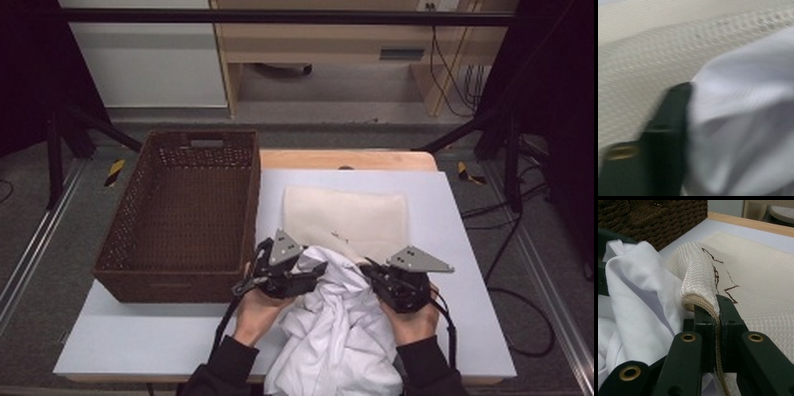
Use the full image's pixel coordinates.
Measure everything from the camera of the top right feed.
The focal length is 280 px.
Point <788, 51> is at a depth of 10 centimetres.
In this image, the depth of point <771, 137> is roughly 10 centimetres.
Relative to the camera, point <667, 168> sits at a depth of 8 centimetres.
The photo places point <641, 0> at a depth of 33 centimetres.
In camera coordinates, point <608, 37> has a depth of 28 centimetres.
A string stretched from point <667, 168> to point <608, 37> would measure 24 centimetres.
